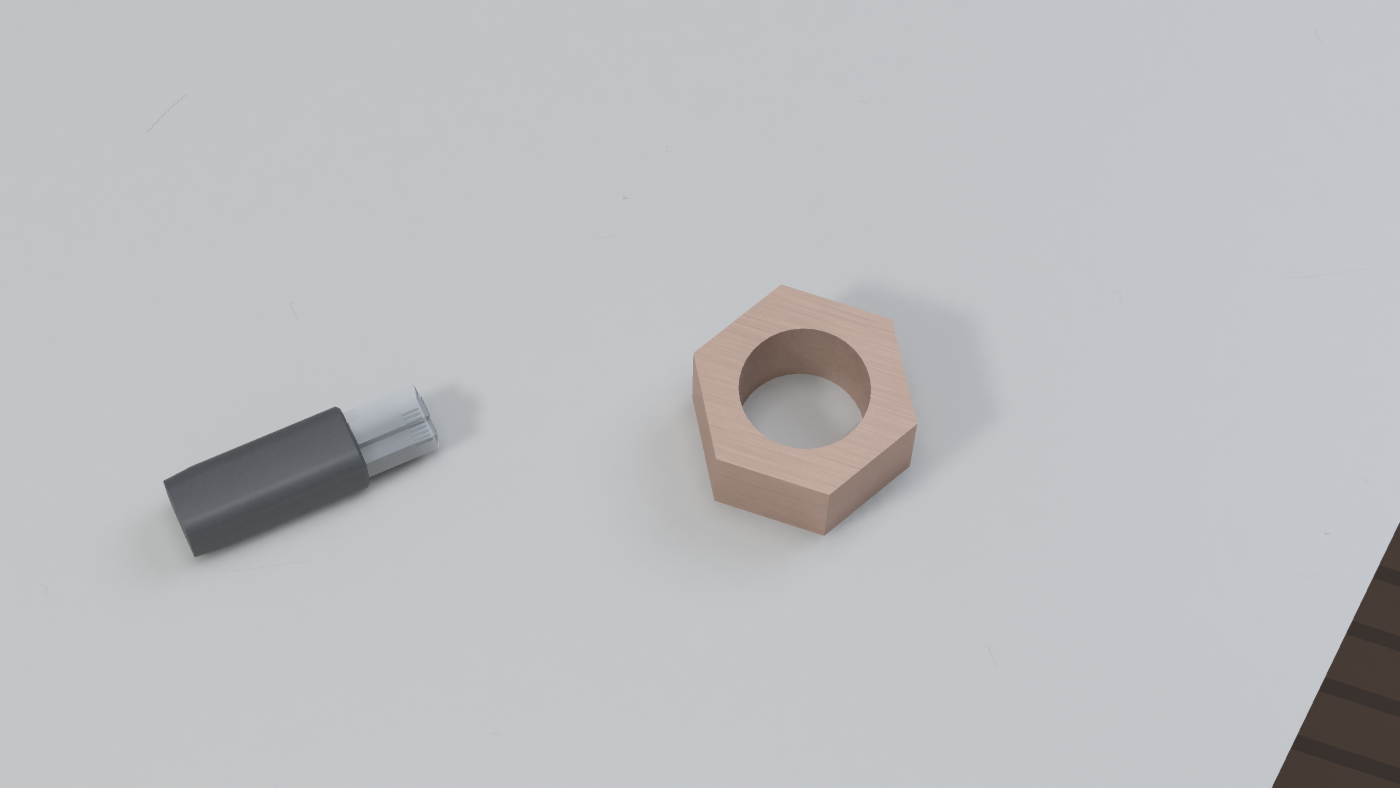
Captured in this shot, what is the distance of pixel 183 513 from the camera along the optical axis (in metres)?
0.64

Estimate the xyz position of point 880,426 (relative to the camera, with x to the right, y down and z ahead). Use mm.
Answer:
(34, 6, 642)

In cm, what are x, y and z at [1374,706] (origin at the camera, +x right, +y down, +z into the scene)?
(30.7, 14.2, 156.0)

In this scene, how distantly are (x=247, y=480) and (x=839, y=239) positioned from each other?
0.13 metres

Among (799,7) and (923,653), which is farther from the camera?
(799,7)

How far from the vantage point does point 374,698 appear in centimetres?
64.0

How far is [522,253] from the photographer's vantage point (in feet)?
2.23

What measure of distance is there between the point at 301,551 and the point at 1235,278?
19.1cm

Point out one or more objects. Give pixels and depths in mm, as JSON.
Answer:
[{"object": "plug", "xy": [297, 469], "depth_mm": 644}]

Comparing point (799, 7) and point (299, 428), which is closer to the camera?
point (299, 428)

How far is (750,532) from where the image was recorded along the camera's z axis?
65.5 centimetres

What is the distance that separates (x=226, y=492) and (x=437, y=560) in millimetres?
42

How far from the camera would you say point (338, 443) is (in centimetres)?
64.7

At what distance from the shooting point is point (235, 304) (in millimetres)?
674

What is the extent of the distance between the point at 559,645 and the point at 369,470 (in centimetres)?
5.0

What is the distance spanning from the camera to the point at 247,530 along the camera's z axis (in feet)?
2.12

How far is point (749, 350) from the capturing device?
648mm
